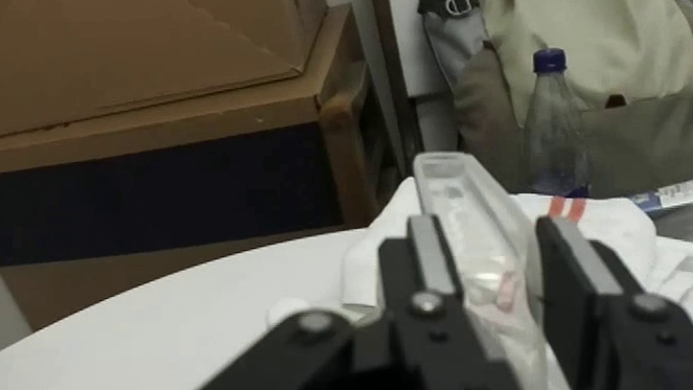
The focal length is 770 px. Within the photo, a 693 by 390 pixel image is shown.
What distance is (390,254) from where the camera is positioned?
0.510 ft

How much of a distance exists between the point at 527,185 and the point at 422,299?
811 millimetres

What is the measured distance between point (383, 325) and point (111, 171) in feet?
3.472

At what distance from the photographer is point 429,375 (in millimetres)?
104

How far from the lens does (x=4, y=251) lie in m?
1.267

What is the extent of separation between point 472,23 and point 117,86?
20.82 inches

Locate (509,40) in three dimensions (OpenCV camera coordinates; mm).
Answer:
(200, -191, 940)

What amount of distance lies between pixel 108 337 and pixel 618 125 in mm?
564

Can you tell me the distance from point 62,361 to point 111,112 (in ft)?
1.987

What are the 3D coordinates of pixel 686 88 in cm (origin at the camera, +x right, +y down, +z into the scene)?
(36.8, -11.6, 82.9)

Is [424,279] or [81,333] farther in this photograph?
[81,333]

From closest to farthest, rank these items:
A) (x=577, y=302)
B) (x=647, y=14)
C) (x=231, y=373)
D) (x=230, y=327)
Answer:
1. (x=231, y=373)
2. (x=577, y=302)
3. (x=230, y=327)
4. (x=647, y=14)

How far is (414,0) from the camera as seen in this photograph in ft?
3.791

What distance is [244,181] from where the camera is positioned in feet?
3.533

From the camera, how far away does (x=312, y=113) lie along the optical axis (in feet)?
3.284

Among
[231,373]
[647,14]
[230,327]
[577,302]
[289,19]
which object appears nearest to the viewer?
[231,373]

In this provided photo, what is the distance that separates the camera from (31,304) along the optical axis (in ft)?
4.299

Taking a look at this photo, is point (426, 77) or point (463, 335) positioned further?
point (426, 77)

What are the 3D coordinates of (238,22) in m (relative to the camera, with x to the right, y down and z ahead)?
(-0.149, -0.239, 1.057)

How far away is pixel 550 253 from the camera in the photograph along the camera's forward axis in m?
0.158

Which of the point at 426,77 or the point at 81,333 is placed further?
the point at 426,77

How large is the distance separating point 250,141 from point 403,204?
19.91 inches

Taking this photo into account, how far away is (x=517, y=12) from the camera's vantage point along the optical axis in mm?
954
